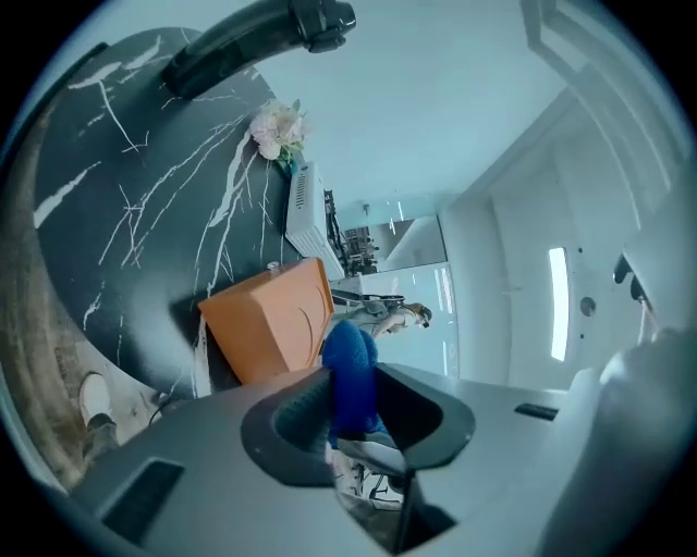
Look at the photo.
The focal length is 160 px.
Depth of point (x=448, y=182) from the viewer? Round it.
Approximately 1.7 m.

Depth of point (x=339, y=207) from the viewer? Round it.
Approximately 2.0 m.

Depth of point (x=448, y=212) from the viewer? Round it.
Approximately 2.7 m.

Depth of point (x=340, y=215) from the viewer? Round it.
Approximately 2.3 m.

Depth of point (x=461, y=197) from the viewer? Round it.
Approximately 2.3 m.

Depth of point (x=450, y=341) from the viewer? Round it.
Approximately 2.7 m.

Camera-to-point (x=492, y=316) range? Round it.
Approximately 2.5 m.

